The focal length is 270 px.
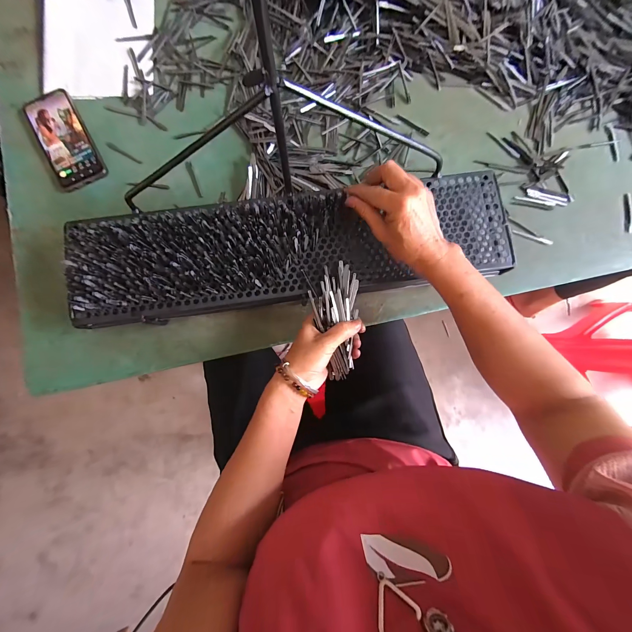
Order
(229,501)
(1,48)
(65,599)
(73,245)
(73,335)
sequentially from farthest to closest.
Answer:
(65,599) → (1,48) → (73,335) → (73,245) → (229,501)

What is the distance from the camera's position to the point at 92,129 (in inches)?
17.61

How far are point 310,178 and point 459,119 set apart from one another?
28.4cm

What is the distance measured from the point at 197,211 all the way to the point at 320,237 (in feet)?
0.551

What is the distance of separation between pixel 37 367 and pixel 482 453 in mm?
1248

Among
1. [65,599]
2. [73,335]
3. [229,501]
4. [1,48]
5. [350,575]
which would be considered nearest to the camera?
[350,575]

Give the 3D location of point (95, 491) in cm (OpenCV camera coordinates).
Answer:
(-80.3, 63.8, 97.9)

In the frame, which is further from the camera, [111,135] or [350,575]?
[111,135]

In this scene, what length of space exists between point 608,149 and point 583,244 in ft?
0.596

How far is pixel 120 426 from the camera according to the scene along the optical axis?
1020 mm

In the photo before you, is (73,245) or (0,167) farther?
(0,167)

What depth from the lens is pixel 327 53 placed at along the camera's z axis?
46.5 centimetres

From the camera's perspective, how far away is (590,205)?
0.454 m

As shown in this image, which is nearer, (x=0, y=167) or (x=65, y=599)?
(x=0, y=167)

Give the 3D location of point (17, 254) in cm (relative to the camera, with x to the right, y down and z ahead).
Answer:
(-46.5, -9.6, 41.8)

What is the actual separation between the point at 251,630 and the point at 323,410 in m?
0.331

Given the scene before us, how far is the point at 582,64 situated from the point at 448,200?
1.333 ft

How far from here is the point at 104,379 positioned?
410mm

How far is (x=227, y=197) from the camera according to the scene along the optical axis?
44.5 cm

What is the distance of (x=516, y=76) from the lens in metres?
0.464

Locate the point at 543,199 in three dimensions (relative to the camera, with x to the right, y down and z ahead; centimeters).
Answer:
(38.1, -19.5, 44.9)

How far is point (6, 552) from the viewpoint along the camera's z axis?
1038mm

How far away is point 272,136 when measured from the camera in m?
0.445
